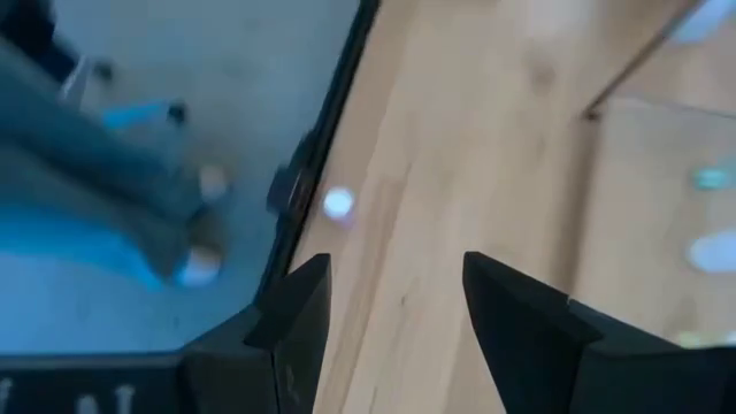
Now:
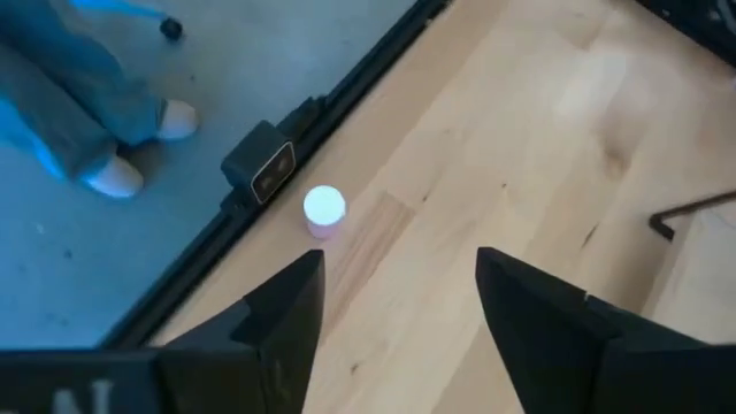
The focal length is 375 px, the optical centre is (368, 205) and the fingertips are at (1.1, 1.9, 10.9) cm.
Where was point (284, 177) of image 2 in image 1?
[308, 194]
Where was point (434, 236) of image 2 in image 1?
[425, 194]
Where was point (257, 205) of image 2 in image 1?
[297, 221]
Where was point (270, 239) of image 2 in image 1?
[315, 240]
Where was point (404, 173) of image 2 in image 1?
[388, 157]
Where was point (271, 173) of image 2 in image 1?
[298, 197]
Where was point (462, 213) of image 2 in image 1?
[440, 168]
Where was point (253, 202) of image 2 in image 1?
[295, 221]
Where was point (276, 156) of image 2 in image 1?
[297, 185]
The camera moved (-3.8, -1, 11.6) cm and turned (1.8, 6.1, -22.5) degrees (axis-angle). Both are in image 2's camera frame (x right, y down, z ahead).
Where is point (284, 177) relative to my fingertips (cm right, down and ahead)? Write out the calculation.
Same point in image 1: (308, 194)
Lens distortion: small, but the shift is too small to rely on once the turn is undone
Estimated depth ~ 29.3 cm
Right of the camera = (x - centre x) * depth / focal length = (284 - 368) * 29.3 / 375 = -6.6 cm
Down from the camera = (y - centre y) * depth / focal length = (177 - 205) * 29.3 / 375 = -2.2 cm
From the fingertips = (right, down, depth) - fingertips = (-6.6, -2.2, 29.3) - (1.1, 1.9, 10.9) = (-7.7, -4.1, 18.4) cm
Is that point where the fingertips would close? no
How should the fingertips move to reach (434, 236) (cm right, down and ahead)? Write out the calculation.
Same point in image 1: (425, 194)
Lens distortion: small
Corrected for the turn = (425, 194) rotated by (-1.8, -6.1, 22.5) degrees = (383, 220)
Disparity in x = 383 - 434 = -51 px
Pixels from centre = 383 - 368 = 15 px
Depth = (focal length * move right - pixels from centre * move ahead) / disparity = (375 * (-3.8) - 15 * 11.6) / (-51) = (-1425 - 174) / (-51) = -1599 / (-51) = 31.4 cm
Right of the camera = (x - centre x) * depth / focal length = (434 - 368) * 31.4 / 375 = 5.5 cm
Down from the camera = (y - centre y) * depth / focal length = (236 - 205) * 31.4 / 375 = 2.6 cm
From the fingertips = (right, down, depth) - fingertips = (5.5, 2.6, 31.4) - (1.1, 1.9, 10.9) = (4.4, 0.7, 20.5) cm
Is that point where the fingertips would close? no
